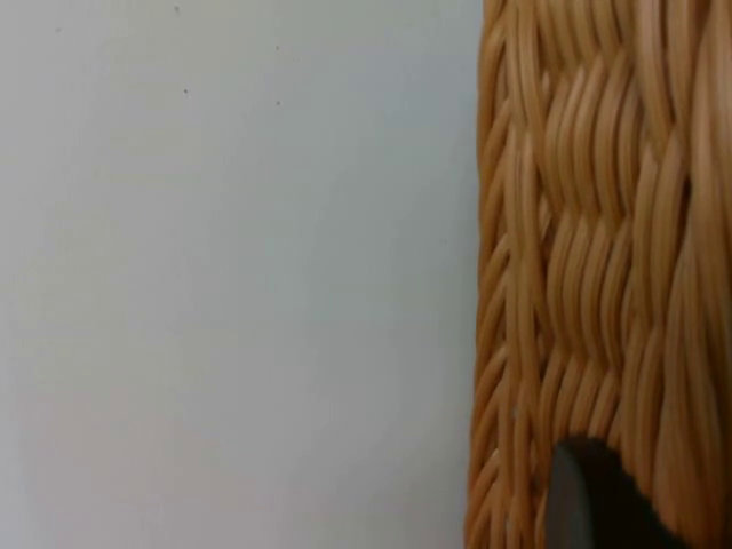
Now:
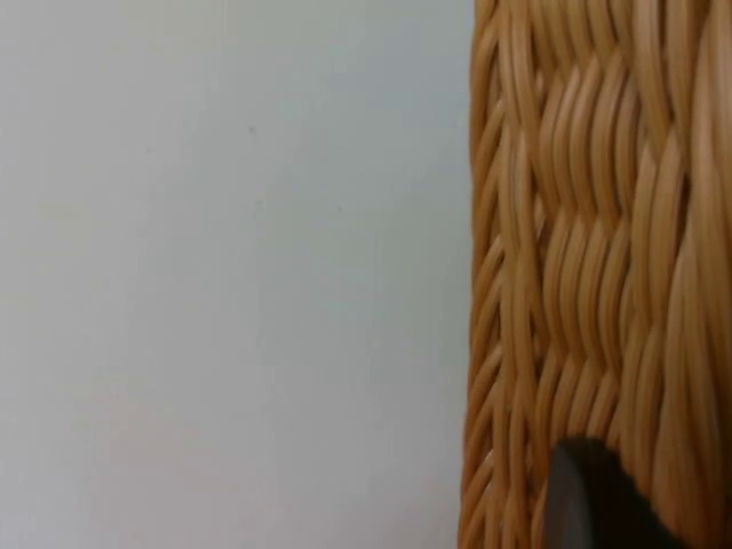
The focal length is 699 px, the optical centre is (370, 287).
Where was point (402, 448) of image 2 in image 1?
[340, 360]
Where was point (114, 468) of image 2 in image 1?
[28, 382]
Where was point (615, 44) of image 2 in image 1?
moved
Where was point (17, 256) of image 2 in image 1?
out of view
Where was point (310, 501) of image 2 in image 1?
[245, 414]
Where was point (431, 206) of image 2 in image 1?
[369, 105]
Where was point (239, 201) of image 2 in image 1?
[154, 94]
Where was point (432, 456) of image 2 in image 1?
[372, 368]
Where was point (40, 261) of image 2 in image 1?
out of view
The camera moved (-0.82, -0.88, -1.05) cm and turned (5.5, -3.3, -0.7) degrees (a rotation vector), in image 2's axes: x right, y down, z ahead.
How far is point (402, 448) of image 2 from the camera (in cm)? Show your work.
Match in image 1: (340, 360)
Lens distortion: small
Corrected for the turn = (340, 360) rotated by (-5.5, 3.3, 0.7) degrees = (379, 429)
Disparity in x = 379 − 402 = -23 px
Pixels from centre = 379 − 370 = 9 px
Depth = (focal length × move right − pixels from centre × move ahead) ÷ disparity = (699 × (-0.82) − 9 × (-1.05)) ÷ (-23) = (-573.18 − (-9.45)) ÷ (-23) = -563.73 ÷ (-23) = 24.5 cm
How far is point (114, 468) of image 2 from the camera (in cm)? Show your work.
Match in image 1: (28, 382)
Lens distortion: small
Corrected for the turn = (28, 382) rotated by (-5.5, 3.3, 0.7) degrees = (70, 444)
Disparity in x = 70 − 114 = -44 px
Pixels from centre = 70 − 370 = -300 px
Depth = (focal length × move right − pixels from centre × move ahead) ÷ disparity = (699 × (-0.82) − (-300) × (-1.05)) ÷ (-44) = (-573.18 − 315) ÷ (-44) = -888.18 ÷ (-44) = 20.2 cm
